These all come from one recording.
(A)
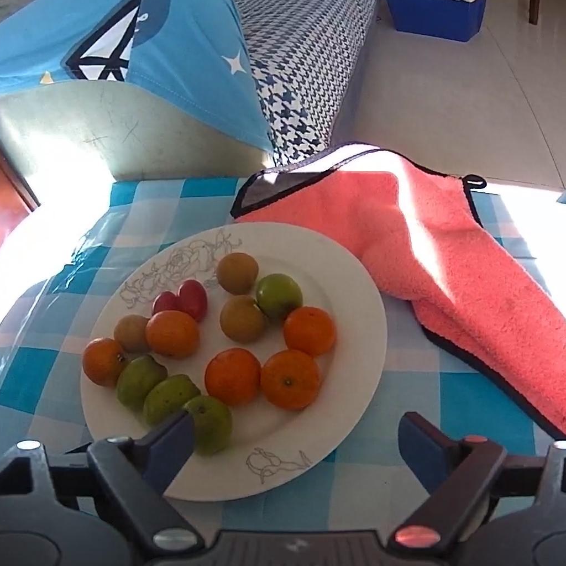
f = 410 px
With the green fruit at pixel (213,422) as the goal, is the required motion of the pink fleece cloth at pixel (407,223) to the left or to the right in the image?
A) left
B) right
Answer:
A)
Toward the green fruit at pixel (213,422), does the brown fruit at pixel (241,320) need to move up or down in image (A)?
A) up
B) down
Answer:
B)
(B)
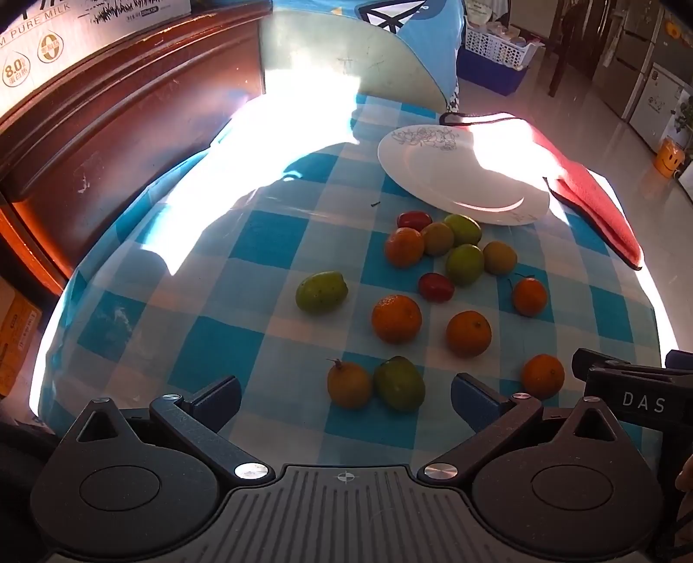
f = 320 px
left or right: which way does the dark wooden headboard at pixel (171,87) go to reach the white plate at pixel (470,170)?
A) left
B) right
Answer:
B)
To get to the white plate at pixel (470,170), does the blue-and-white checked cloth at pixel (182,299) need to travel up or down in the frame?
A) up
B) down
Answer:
A)
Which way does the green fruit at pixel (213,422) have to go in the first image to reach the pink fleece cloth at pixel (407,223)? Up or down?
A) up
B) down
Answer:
A)
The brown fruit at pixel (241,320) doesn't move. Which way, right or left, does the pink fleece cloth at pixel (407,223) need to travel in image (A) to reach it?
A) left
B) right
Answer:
A)
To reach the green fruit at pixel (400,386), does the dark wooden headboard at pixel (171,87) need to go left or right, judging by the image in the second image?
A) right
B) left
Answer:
A)
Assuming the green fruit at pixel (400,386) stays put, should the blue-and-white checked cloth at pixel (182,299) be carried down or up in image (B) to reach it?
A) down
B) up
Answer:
A)
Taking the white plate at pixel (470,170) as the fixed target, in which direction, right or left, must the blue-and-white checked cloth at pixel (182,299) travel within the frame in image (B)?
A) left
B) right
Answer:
B)
